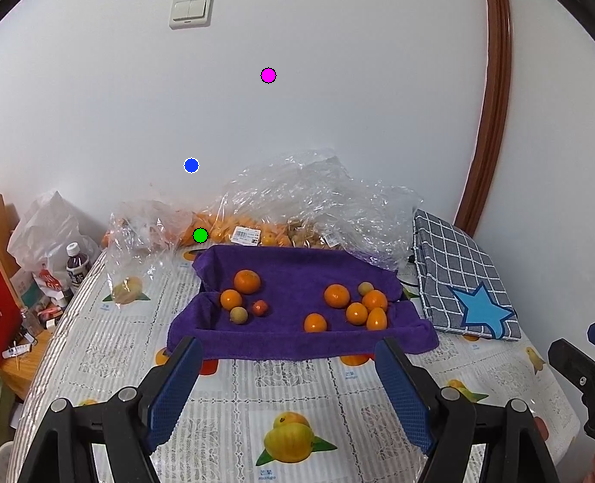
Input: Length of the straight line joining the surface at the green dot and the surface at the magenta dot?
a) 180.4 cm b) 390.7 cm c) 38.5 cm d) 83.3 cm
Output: c)
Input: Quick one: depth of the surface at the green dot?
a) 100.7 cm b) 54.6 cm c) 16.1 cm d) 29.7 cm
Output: b)
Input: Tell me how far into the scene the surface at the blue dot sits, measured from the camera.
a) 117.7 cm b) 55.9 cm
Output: b)
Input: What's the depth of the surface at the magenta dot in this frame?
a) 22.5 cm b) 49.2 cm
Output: b)
